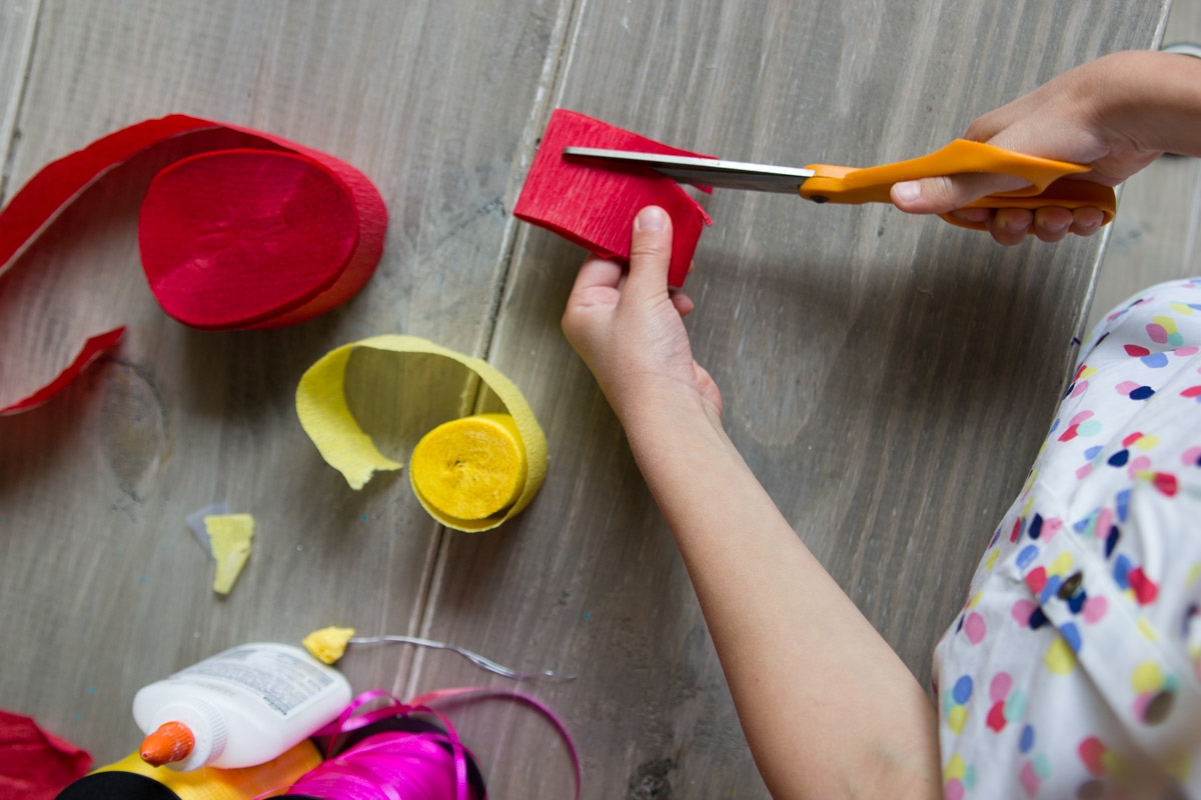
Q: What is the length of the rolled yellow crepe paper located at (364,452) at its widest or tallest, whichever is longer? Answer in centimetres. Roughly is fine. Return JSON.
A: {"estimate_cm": 10}
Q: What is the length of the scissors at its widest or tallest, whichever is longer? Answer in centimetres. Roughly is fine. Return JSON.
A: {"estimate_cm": 19}
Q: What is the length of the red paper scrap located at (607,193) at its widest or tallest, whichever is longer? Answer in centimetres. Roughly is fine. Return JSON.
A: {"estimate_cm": 7}
